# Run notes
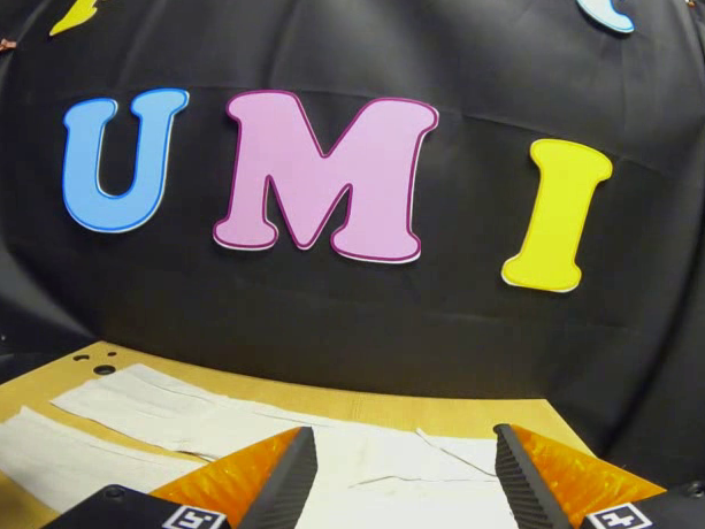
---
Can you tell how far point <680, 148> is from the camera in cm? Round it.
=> ~51 cm
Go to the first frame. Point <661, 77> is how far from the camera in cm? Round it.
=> ~47 cm
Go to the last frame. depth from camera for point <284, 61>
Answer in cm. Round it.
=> ~53 cm
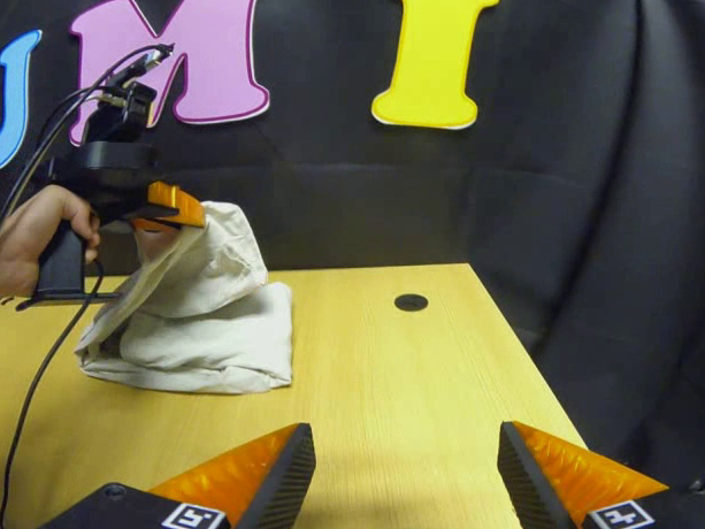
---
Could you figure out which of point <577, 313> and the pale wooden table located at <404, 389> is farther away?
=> Point <577, 313>
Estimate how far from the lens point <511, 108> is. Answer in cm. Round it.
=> ~48 cm
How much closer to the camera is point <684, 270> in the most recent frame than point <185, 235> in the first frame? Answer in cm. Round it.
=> 20 cm
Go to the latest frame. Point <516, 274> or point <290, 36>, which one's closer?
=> Point <290, 36>
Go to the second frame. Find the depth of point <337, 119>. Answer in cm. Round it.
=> ~49 cm
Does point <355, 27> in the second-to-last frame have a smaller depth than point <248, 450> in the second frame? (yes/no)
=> No
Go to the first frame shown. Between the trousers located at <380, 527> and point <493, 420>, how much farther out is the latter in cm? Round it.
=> ~28 cm
